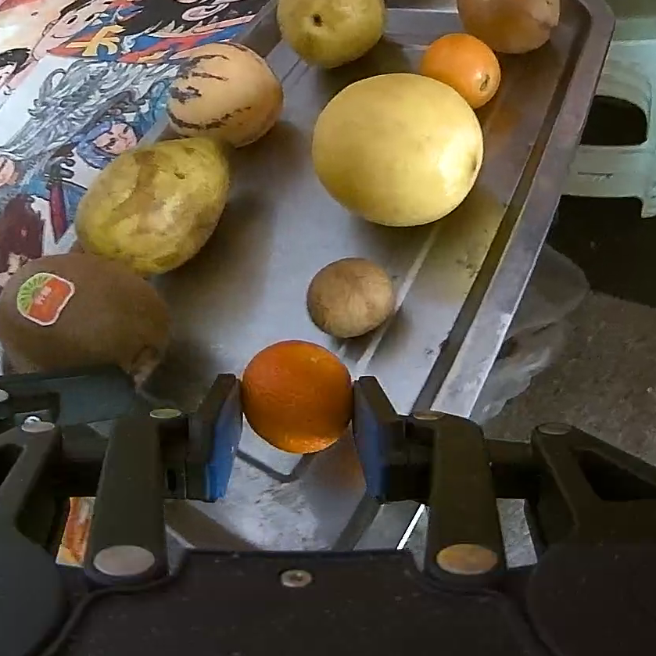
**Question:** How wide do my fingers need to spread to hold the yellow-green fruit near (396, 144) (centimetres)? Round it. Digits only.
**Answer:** 6

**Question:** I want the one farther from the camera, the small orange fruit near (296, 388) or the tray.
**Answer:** tray

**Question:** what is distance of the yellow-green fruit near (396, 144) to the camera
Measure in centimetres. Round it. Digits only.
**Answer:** 19

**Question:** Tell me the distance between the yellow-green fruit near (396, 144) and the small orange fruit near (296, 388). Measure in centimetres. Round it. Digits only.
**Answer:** 9

